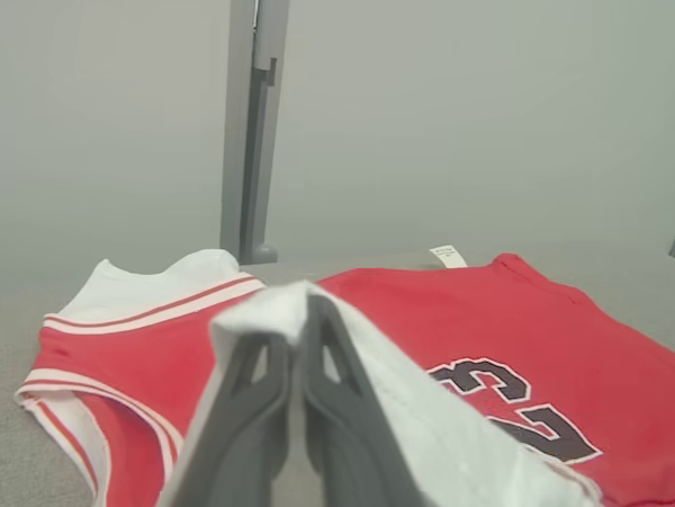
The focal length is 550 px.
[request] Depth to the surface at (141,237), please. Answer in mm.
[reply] 697 mm.
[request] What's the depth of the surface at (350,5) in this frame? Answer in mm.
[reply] 689 mm.
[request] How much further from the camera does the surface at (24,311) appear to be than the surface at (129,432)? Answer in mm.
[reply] 101 mm.
